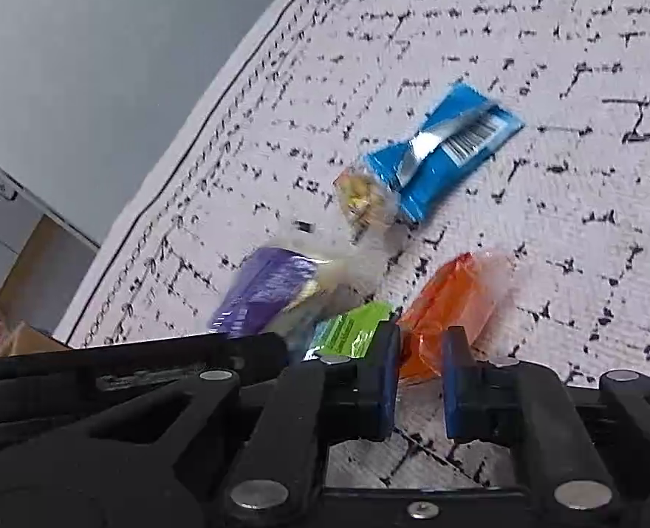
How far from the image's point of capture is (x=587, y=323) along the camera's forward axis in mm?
154

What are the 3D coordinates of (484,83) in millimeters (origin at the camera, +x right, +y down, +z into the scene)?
(76, -87, 247)

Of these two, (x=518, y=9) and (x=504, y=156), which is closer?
(x=504, y=156)

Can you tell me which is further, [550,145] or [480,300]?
[550,145]

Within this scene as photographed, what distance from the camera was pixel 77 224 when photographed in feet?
4.220

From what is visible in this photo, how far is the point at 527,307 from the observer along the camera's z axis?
17.4cm

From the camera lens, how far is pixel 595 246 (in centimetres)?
16.5

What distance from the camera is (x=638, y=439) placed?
6.6 centimetres

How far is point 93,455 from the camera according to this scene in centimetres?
6.7

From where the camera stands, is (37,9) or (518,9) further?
(37,9)

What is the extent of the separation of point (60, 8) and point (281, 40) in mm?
995

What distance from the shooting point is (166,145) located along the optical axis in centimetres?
137.4

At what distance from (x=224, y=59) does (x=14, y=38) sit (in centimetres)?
58.1

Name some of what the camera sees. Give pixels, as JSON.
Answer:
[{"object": "orange packet", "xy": [450, 299]}]

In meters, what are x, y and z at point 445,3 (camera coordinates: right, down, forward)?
(0.070, -0.158, 0.303)

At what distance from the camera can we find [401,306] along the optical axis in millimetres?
218

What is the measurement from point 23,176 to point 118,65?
0.358 meters

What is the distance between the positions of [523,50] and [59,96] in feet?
4.039
